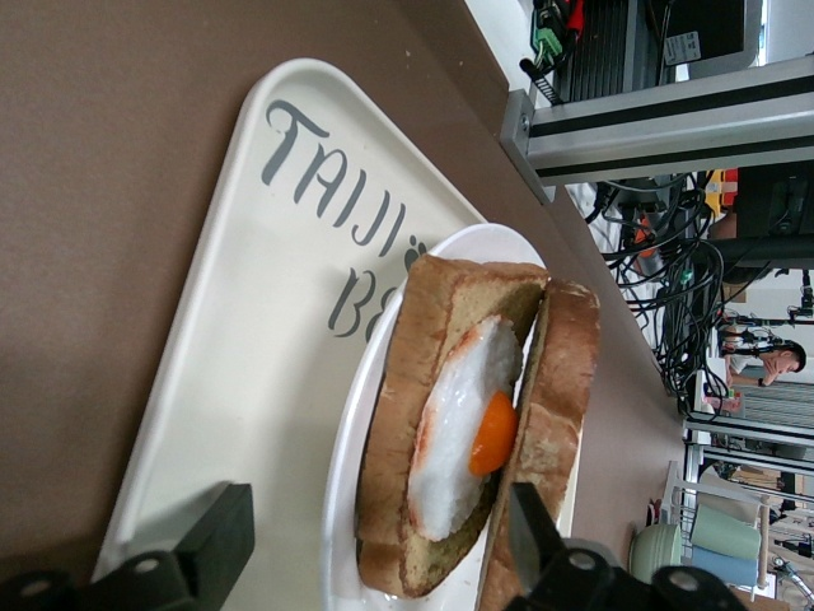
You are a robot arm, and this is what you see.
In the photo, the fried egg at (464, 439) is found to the right of the gripper.
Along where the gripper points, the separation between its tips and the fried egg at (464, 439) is 1.2 centimetres.
